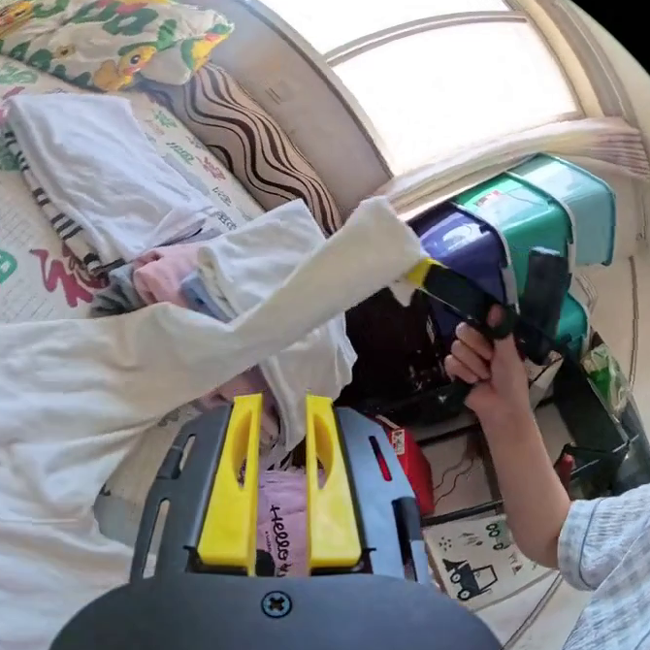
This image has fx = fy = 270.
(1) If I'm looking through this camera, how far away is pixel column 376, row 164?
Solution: 47.8 inches
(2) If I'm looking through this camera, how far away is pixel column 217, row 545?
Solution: 1.9 inches
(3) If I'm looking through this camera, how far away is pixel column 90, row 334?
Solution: 9.5 inches
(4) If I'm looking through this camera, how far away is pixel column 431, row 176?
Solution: 42.4 inches
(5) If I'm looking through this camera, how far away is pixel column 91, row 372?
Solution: 8.8 inches
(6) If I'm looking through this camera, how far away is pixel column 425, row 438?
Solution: 48.8 inches
